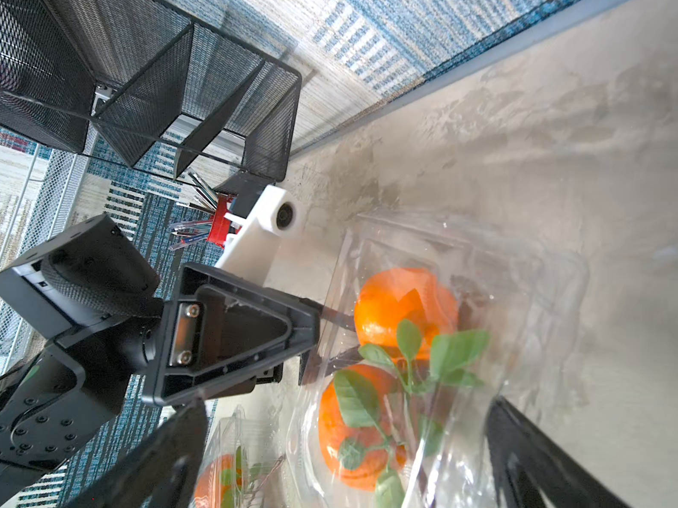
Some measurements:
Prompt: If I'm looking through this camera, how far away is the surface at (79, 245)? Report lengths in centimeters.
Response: 19.1 centimeters

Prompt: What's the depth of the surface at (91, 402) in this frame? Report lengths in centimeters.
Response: 21.4 centimeters

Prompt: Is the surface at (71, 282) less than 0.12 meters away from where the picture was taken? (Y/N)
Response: N

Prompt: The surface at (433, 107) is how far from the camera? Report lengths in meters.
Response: 0.253 meters

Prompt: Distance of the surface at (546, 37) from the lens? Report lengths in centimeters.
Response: 17.8 centimeters

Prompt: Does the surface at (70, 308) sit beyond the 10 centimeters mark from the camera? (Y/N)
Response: Y

